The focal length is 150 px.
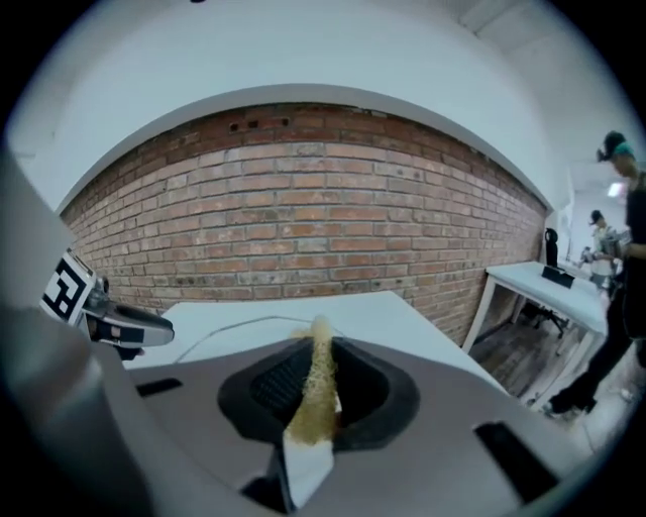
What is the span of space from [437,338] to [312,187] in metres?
0.581

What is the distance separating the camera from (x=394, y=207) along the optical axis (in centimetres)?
56.2

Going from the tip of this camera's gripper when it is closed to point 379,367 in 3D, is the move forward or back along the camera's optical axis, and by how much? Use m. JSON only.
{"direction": "back", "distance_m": 0.045}

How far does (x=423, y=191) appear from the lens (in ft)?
1.833

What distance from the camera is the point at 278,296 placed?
0.590 m

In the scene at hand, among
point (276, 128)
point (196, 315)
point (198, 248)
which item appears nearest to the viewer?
point (196, 315)

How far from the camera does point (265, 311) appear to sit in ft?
1.398

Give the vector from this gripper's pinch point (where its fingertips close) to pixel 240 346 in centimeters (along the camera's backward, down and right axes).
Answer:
(-18.4, 14.1, -18.2)

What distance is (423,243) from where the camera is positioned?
0.619m

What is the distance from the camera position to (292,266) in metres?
0.568

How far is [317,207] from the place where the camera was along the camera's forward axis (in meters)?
0.527

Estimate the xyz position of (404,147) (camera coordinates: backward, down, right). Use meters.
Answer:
(-0.502, -0.464, 0.327)

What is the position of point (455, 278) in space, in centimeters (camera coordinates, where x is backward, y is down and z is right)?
(-70.0, 10.0, 73.6)

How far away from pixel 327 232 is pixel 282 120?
1.493 ft

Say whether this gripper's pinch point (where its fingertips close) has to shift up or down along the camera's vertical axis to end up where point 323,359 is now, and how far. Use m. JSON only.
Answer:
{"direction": "down", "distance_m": 0.019}

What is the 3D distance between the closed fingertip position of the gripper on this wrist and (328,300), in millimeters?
392

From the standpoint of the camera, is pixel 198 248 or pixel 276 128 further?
pixel 198 248

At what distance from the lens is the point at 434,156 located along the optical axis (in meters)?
0.521

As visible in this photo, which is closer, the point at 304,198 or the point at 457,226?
the point at 304,198

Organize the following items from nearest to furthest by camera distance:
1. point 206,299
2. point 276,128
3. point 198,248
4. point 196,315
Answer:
1. point 196,315
2. point 276,128
3. point 198,248
4. point 206,299

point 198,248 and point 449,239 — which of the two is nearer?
point 198,248

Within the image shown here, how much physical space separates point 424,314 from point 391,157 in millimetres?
792

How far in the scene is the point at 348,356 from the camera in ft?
0.272

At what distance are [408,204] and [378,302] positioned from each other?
0.419m

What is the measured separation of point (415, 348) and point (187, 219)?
832 millimetres

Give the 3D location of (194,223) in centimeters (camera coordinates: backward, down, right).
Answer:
(-47.5, -14.2, -50.4)

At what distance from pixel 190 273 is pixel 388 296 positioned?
0.785 m
